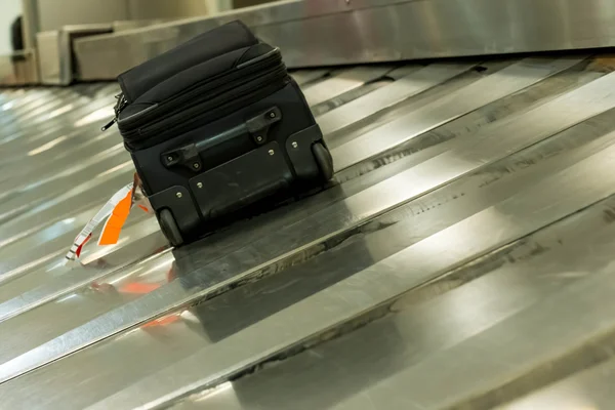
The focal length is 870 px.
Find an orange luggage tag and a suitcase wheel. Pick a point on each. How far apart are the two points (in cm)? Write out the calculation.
Orange luggage tag: pixel (112, 217), depth ≈ 168.2 cm
Suitcase wheel: pixel (170, 228), depth ≈ 160.8 cm
Offset across the image ≈ 12.6 cm
Depth offset = 168.2 - 160.8 = 7.4 cm
Straight-line distance = √(offset across the image² + depth offset²) = √(12.6² + 7.4²) = 14.6 cm
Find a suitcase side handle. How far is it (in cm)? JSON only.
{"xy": [210, 141], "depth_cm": 160.3}
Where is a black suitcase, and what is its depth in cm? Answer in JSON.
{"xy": [218, 132], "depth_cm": 160.8}
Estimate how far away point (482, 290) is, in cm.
121.1
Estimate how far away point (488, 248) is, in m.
1.285
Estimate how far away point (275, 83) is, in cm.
163.0
